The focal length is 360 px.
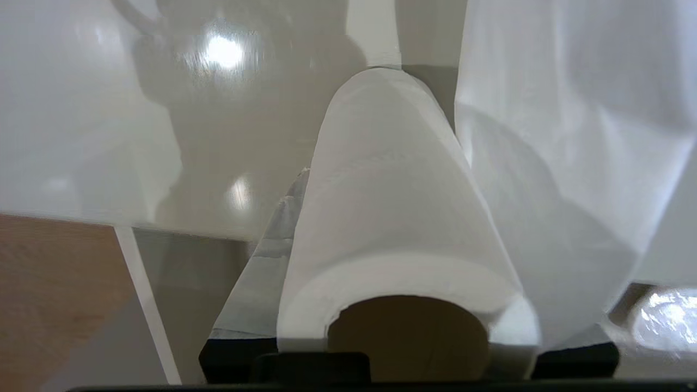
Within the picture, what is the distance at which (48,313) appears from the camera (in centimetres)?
122.6

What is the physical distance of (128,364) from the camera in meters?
0.819

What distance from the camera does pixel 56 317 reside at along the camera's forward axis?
1.231m

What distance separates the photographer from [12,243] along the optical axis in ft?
3.603

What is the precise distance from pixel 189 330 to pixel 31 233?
3.491ft

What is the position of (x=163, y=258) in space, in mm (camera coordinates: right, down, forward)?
(-169, 53, 319)

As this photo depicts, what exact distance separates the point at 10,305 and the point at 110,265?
19.34 inches

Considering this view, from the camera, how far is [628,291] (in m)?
0.393

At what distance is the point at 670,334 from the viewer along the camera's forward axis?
1.351ft

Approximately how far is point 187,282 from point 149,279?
0.067 m

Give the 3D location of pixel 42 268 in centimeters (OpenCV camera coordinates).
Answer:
(-100.1, 22.2, 113.5)

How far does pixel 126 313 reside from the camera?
3.276 feet

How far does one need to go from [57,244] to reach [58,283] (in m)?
0.174

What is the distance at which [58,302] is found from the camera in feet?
3.928

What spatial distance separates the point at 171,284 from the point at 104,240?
0.914 meters

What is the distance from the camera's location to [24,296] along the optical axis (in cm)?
120.0

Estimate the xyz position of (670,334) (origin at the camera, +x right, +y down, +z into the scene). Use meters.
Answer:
(0.377, 0.158, 0.412)
